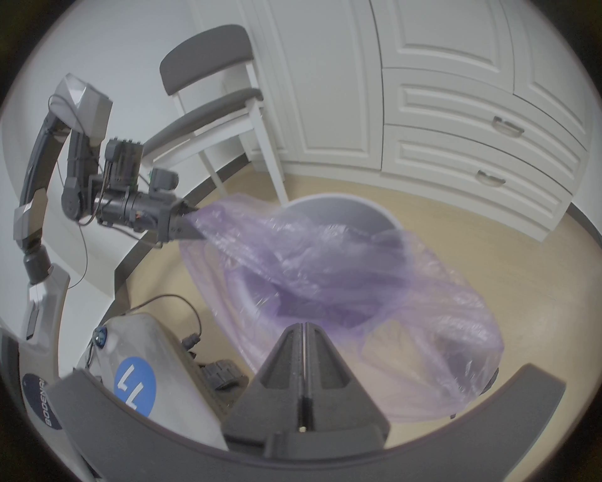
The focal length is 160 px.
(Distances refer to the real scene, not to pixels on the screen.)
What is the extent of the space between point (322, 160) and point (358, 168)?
0.167 metres

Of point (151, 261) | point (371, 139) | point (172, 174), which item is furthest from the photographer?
point (151, 261)

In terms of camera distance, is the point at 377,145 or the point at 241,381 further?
the point at 377,145

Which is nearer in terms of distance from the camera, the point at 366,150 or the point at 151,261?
the point at 366,150

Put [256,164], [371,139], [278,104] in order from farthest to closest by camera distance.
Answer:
1. [256,164]
2. [278,104]
3. [371,139]

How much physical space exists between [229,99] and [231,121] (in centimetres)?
5.8

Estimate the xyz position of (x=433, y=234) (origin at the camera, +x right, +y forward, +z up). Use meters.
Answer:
(0.423, 0.432, 0.023)

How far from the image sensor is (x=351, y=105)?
0.439 meters

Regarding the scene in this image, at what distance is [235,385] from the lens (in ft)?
0.768

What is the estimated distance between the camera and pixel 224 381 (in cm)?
21.1

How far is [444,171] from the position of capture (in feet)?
1.352

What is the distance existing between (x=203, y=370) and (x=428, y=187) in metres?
0.836

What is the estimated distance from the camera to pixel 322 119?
533mm

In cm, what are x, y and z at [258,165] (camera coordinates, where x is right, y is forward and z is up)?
(-26.7, 95.5, 48.3)

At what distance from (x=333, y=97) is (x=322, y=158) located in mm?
264

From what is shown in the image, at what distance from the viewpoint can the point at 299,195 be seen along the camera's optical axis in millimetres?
727

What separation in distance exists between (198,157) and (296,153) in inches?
25.53

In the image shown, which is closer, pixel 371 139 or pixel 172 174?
pixel 172 174

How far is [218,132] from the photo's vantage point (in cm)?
32.0

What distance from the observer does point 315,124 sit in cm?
56.4

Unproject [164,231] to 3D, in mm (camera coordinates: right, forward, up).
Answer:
(-176, 172, 13)

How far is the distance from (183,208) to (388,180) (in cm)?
68.2

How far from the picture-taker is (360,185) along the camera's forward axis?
670 mm
